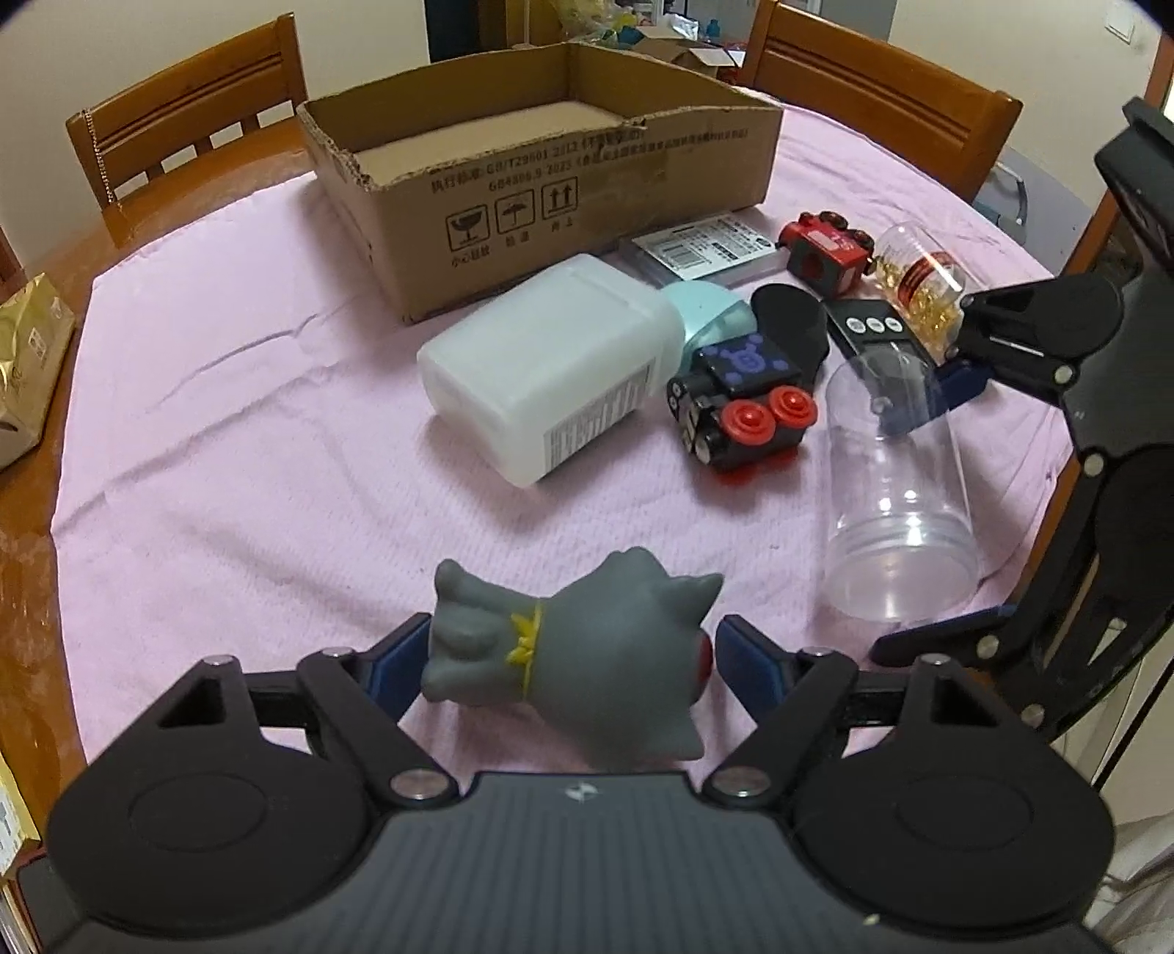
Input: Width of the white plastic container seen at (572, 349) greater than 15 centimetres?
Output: no
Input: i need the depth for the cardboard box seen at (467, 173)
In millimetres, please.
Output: 194 millimetres
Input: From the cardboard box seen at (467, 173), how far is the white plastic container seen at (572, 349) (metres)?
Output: 0.096 metres
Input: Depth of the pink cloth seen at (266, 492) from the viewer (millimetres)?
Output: 191 millimetres
